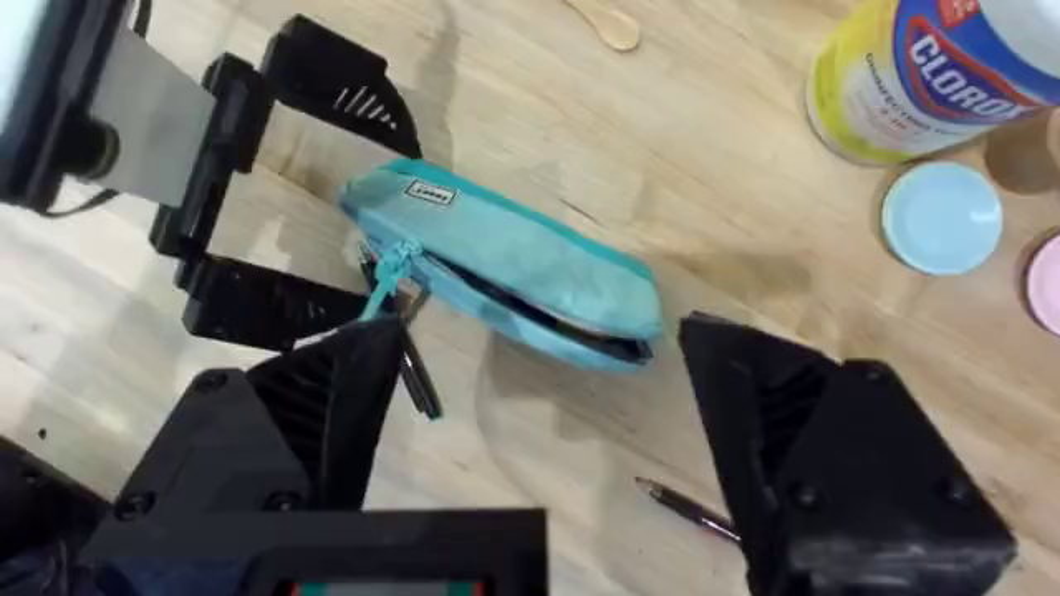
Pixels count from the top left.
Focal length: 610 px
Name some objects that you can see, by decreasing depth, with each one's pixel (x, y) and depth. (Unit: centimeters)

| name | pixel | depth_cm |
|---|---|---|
| black pen | [414, 376] | 45.1 |
| black pen | [669, 499] | 44.5 |
| light blue round lid | [939, 217] | 42.7 |
| teal pencil case | [550, 288] | 36.5 |
| Clorox wipes container | [900, 80] | 32.5 |

